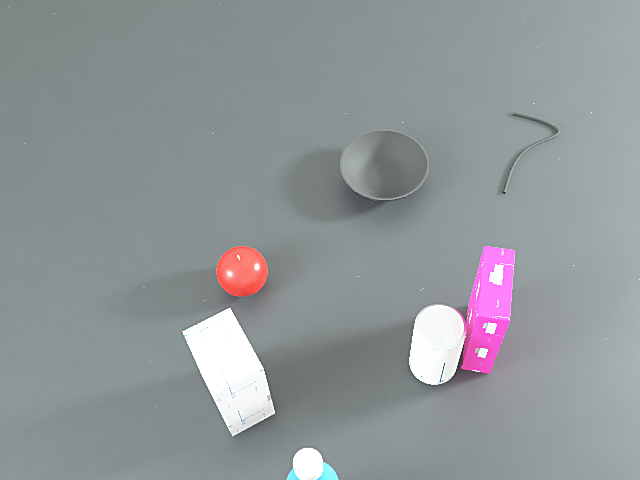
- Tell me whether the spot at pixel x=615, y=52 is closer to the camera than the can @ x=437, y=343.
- no
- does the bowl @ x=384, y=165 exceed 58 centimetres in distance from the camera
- yes
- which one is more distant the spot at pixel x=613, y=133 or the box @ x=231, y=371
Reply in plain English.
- When the spot at pixel x=613, y=133 and the box @ x=231, y=371 are compared by camera distance, the farther is the spot at pixel x=613, y=133.
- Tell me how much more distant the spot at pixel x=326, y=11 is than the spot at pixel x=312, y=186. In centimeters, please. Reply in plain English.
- The camera's distance to the spot at pixel x=326, y=11 is greater than its distance to the spot at pixel x=312, y=186 by 22 centimetres.
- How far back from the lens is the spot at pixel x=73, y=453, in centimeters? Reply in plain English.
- The spot at pixel x=73, y=453 has a depth from the camera of 103 centimetres.
